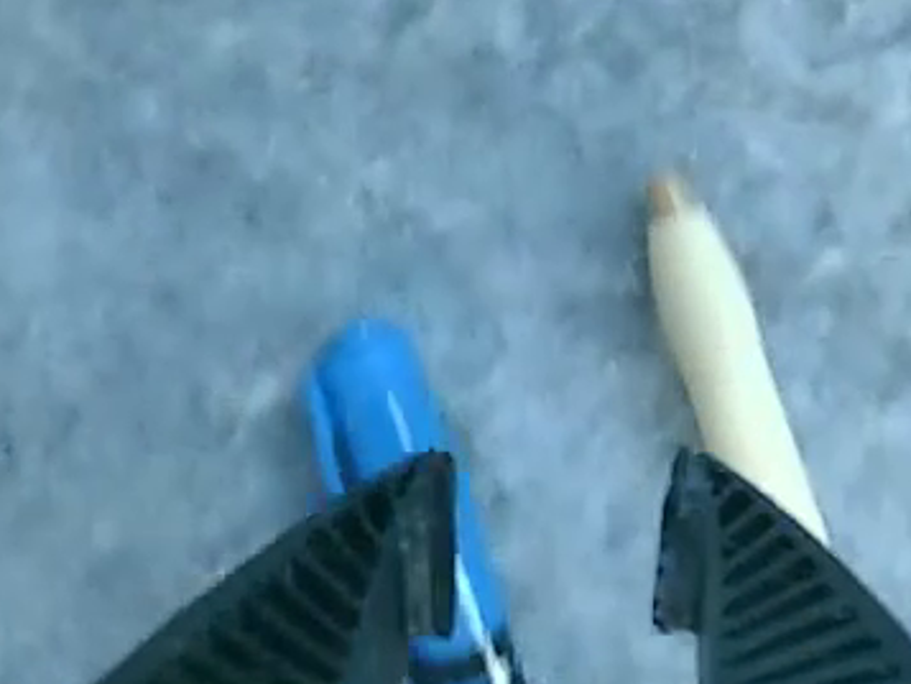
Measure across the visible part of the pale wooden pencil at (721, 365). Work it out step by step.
True size ≈ 1.0 cm
Edge pixels: (683, 378), (763, 352)
Size in pixels = √((763 − 683)² + (378 − 352)²) = 84 px
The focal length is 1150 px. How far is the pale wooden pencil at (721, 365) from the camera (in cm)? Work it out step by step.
Depth = focal length × true size / size in pixels = 1150 × 1.0 / 84 = 13.7 cm
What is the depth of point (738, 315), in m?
0.142
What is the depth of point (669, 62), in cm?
14.3
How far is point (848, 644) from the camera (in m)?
0.096
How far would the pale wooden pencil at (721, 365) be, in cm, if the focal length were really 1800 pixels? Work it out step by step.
Depth = focal length × true size / size in pixels = 1800 × 1.0 / 84 = 21.4 cm
